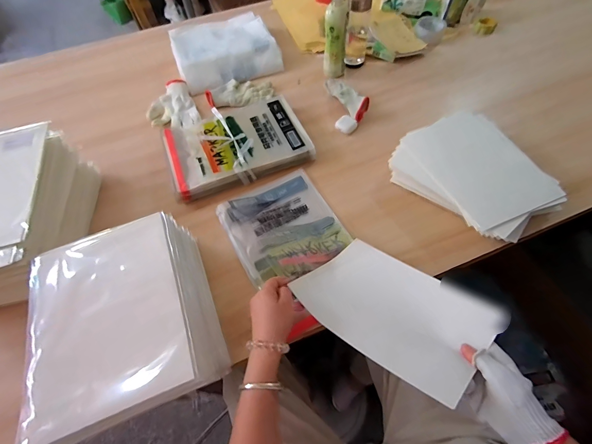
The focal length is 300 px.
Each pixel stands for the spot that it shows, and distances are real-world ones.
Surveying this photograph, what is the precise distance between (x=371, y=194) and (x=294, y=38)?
2.249 feet

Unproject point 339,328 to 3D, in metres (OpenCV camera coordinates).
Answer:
(0.064, 0.156, 0.444)

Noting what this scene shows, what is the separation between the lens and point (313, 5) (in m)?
1.09

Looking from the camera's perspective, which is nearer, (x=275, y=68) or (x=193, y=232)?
(x=193, y=232)

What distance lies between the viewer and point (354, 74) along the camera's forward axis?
3.032 ft

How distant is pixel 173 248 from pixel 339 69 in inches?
27.79

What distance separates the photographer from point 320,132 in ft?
2.59

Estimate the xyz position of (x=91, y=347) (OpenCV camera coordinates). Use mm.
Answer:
(-286, 176, 425)

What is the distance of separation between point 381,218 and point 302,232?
181 mm

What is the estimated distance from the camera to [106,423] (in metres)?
0.34

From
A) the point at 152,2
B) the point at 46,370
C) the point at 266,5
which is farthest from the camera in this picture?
the point at 152,2

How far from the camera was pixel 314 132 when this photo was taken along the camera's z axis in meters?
0.79

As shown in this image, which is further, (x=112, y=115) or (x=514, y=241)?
(x=112, y=115)

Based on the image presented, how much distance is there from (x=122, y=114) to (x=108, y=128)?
0.06 metres

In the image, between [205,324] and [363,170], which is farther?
[363,170]

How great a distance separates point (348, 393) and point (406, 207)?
581 millimetres

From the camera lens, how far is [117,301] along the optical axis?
46.9 cm

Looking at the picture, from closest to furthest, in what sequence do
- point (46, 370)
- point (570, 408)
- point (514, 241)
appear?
point (46, 370), point (514, 241), point (570, 408)

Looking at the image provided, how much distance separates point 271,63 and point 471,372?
2.972ft

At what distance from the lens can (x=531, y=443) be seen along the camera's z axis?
34.5cm

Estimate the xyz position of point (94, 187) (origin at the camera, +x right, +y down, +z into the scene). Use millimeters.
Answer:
(-468, -80, 707)

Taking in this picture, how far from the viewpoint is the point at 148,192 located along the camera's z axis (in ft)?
2.34

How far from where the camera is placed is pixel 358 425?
0.92 meters
